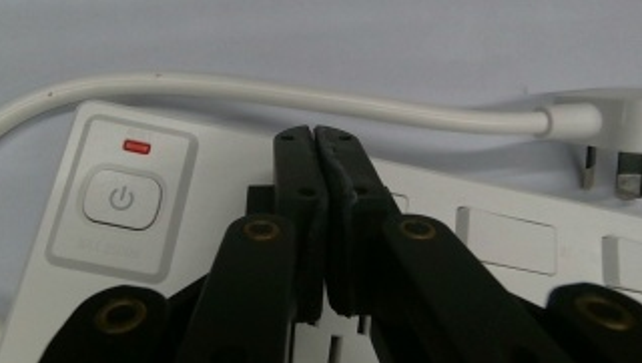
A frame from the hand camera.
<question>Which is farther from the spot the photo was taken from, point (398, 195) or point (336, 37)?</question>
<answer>My answer is point (336, 37).</answer>
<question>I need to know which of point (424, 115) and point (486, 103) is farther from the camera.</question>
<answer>Point (486, 103) is further away.</answer>
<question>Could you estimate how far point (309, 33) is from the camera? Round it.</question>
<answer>Somewhere near 0.15 m.</answer>
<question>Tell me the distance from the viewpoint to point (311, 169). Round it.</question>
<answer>0.09 m from the camera.</answer>
